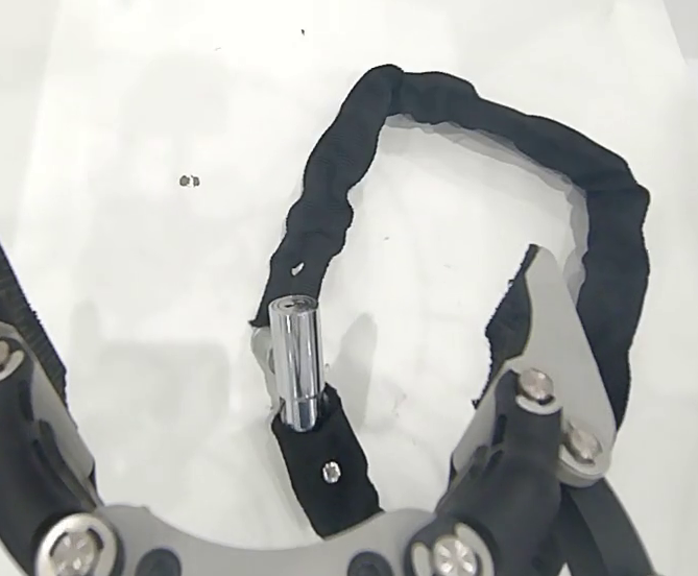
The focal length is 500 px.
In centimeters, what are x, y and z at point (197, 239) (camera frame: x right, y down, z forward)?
(-6.9, -2.2, 22.1)

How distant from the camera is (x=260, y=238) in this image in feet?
0.750

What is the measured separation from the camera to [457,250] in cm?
25.0

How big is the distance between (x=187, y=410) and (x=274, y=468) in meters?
0.043

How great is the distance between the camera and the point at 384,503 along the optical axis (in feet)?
0.722

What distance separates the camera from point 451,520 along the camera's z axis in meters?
0.069

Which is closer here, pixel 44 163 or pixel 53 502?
pixel 53 502

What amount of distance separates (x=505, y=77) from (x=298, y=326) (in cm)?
19.2

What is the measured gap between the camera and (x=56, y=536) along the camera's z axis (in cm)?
5.9

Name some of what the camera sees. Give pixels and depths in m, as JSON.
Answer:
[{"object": "lock cylinder", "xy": [297, 362], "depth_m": 0.186}]

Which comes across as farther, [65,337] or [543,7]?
[543,7]

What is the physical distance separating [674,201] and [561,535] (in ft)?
0.837

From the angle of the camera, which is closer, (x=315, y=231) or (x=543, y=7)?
(x=315, y=231)

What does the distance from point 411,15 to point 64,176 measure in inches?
8.13

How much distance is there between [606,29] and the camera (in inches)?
11.81

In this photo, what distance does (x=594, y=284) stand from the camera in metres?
0.244

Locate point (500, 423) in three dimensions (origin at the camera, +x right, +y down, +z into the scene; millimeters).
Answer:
(24, 22, 90)

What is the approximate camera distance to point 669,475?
254mm
